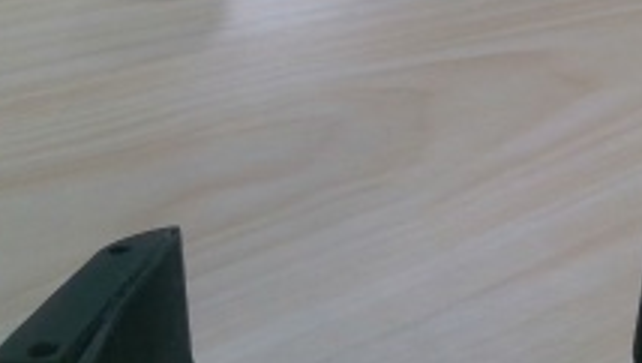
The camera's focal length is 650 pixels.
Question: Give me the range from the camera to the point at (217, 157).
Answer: 0.174 meters

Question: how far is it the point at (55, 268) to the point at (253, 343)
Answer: 0.049 meters

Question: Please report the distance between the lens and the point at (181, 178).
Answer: 0.169 meters

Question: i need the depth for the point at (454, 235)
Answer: 0.166 meters

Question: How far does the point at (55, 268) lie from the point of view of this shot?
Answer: 0.152 meters

